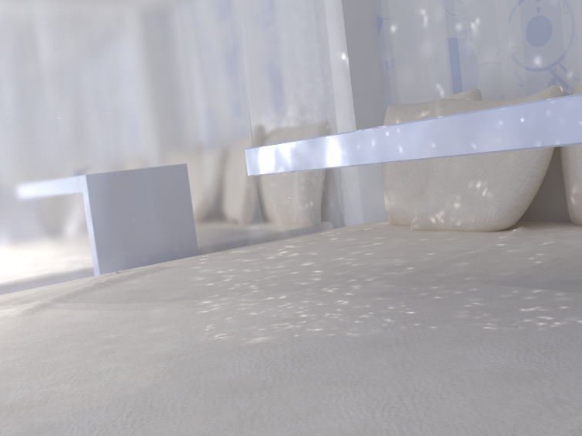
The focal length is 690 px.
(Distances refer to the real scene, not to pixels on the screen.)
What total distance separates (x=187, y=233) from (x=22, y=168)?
669 mm

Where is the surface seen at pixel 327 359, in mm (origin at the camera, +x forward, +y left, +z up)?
(1019, -54, -210)

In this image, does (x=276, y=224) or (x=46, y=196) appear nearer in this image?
(x=46, y=196)

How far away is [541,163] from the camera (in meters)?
2.14

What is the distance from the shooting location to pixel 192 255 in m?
2.72

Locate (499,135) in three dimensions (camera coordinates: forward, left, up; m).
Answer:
(1.00, -0.30, 0.12)

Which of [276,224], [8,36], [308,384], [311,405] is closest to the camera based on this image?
[311,405]

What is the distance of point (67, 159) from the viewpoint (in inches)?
97.2

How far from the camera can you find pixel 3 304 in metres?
1.91

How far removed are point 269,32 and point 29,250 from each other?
133 centimetres

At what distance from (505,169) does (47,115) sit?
158cm

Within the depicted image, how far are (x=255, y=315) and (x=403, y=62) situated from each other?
2.03m

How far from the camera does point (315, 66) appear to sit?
3.08m

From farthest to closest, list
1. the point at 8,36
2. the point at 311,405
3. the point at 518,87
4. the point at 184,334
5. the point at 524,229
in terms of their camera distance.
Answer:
1. the point at 518,87
2. the point at 8,36
3. the point at 524,229
4. the point at 184,334
5. the point at 311,405

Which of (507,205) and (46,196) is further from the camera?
(46,196)

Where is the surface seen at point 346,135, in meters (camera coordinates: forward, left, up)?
(1.28, -0.10, 0.15)

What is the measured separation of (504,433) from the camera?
709 mm

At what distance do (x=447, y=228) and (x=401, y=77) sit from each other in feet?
3.31

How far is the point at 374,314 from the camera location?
1253 mm

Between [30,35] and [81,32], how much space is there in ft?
0.57

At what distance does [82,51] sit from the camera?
247 cm

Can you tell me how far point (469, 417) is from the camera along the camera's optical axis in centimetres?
76

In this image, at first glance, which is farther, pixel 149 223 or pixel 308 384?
pixel 149 223
